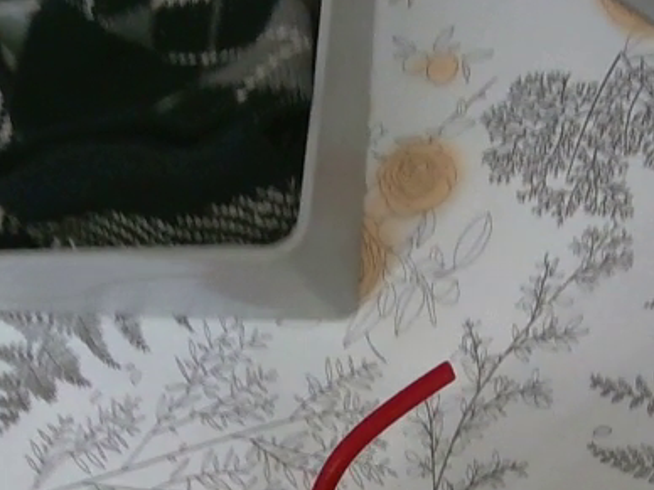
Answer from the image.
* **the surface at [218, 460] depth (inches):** 8.4
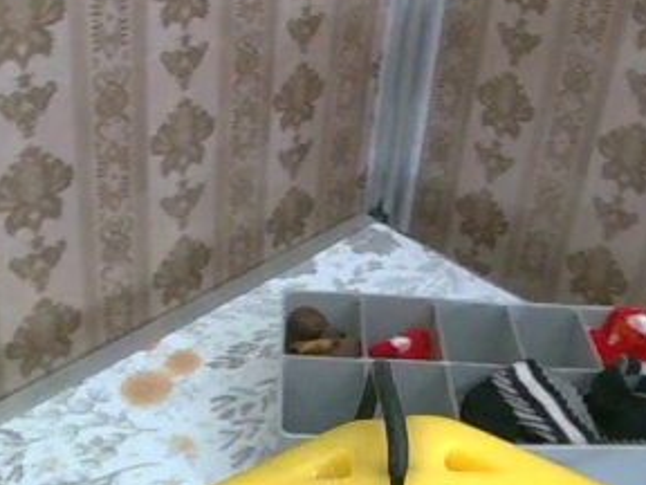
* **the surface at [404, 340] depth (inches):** 26.3
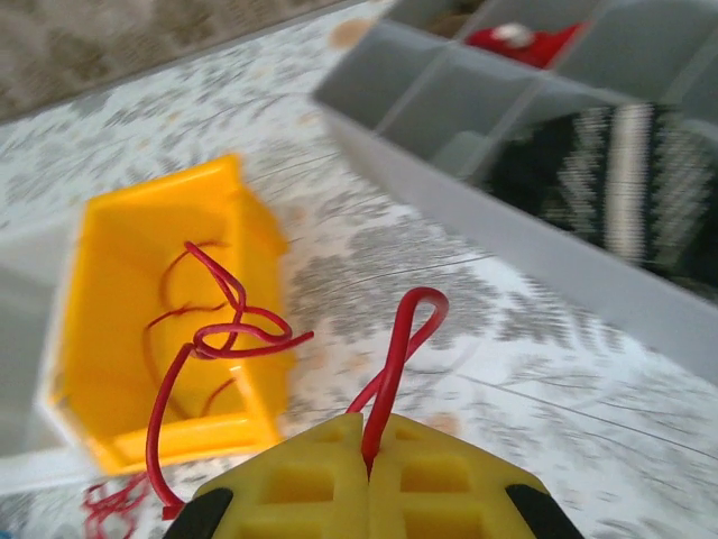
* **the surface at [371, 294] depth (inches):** 11.9
